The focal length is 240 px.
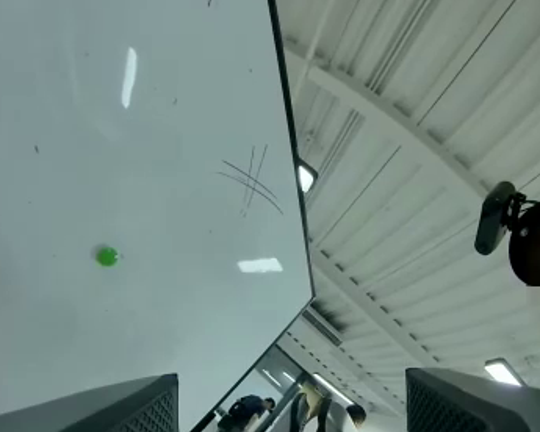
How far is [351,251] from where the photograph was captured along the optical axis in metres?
2.371

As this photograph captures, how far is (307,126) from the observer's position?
1.972 metres

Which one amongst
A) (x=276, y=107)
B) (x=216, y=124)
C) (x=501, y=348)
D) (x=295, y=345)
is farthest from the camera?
(x=295, y=345)

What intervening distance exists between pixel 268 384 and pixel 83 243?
526.6 centimetres

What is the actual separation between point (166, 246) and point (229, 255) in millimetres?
153

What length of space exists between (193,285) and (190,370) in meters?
0.246

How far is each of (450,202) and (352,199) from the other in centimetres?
81.9

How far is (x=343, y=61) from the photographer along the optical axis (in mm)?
1468

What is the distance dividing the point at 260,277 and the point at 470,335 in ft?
8.110

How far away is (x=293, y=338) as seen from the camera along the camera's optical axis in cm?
446.0

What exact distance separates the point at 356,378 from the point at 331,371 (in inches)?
31.19

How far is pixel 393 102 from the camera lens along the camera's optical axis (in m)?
1.384

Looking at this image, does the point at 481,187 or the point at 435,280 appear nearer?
the point at 481,187

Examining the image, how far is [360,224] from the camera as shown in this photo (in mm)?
2104

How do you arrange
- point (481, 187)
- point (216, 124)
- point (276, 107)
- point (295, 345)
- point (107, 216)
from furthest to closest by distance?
point (295, 345)
point (481, 187)
point (276, 107)
point (216, 124)
point (107, 216)

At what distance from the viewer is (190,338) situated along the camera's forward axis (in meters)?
0.492

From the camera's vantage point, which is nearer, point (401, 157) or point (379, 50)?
point (379, 50)

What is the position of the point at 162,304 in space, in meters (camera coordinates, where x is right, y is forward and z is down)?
(-0.213, 0.423, 0.164)

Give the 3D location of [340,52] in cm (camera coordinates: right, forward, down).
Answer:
(43.8, 144.4, -112.7)

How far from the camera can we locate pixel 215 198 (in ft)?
1.526

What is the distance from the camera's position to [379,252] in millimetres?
2097

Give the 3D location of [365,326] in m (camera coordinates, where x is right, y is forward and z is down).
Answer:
(1.286, 2.792, 1.482)

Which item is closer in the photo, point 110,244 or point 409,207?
point 110,244
